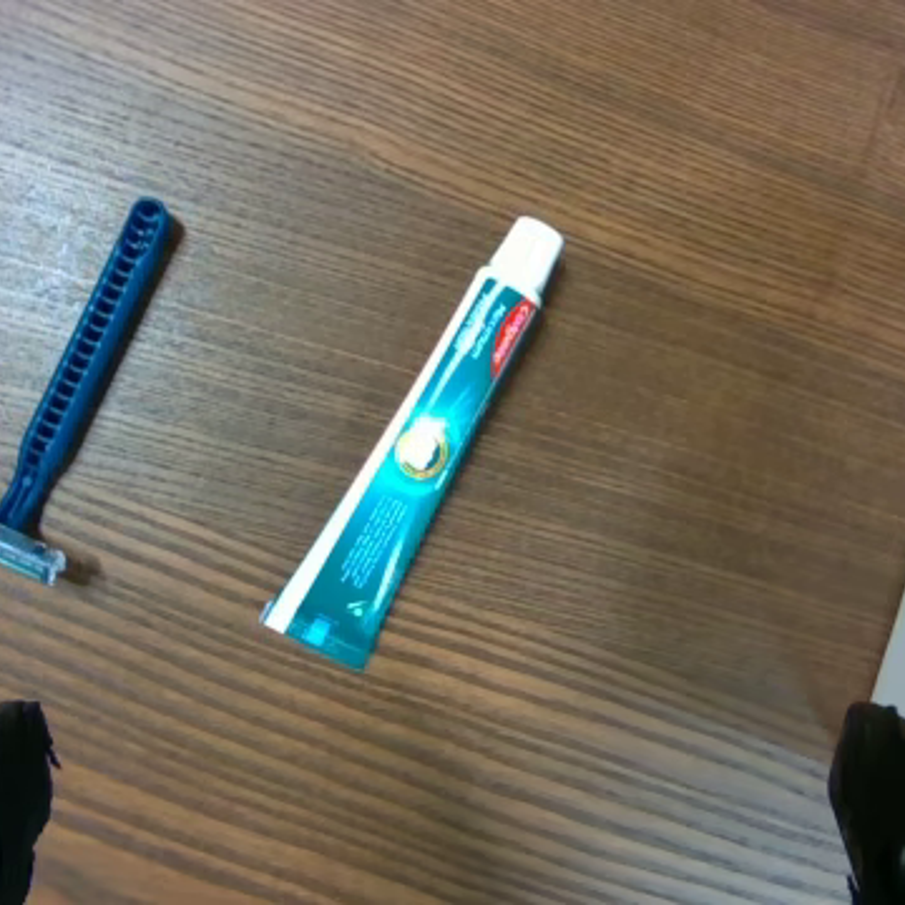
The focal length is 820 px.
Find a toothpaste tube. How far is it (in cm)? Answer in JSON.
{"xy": [330, 607], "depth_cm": 24.4}
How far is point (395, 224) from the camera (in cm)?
25.4
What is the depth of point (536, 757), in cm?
25.9
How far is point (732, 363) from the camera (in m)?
0.267
